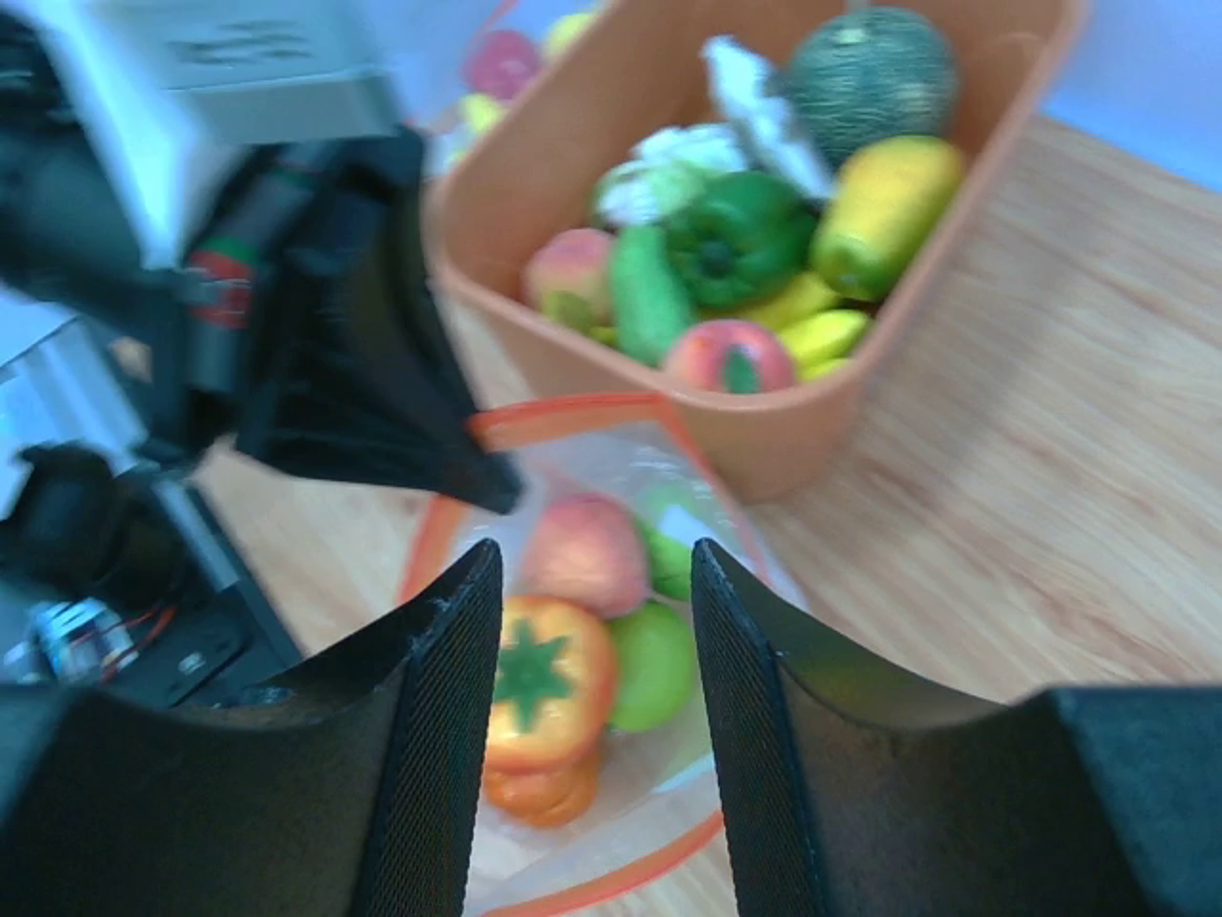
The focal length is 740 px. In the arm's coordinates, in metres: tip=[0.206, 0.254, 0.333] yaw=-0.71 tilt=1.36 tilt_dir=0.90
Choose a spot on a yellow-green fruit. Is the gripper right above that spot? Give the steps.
Yellow-green fruit: at (898, 182)
Spot straight below the gripper: (702, 751)
Error right in the picture ≈ 0.128 m
Error up in the picture ≈ 0.255 m
Picture right, in the arm's axes = (cos(yaw), sin(yaw)) = (cos(-0.71), sin(-0.71)) = (0.758, -0.652)
Picture up, in the arm's axes = (-sin(yaw), cos(yaw)) = (0.652, 0.758)
Move = error right × picture right + error up × picture up = 0.128 × (0.758, -0.652) + 0.255 × (0.652, 0.758) = (0.263, 0.110) m
Goal = tip + move = (0.206, 0.254) + (0.263, 0.110) = (0.469, 0.364) m
Distance to move = √(0.263² + 0.110²) = 0.285 m
Lined up (within 0.02 m)? 0.285 ≥ 0.02, so no
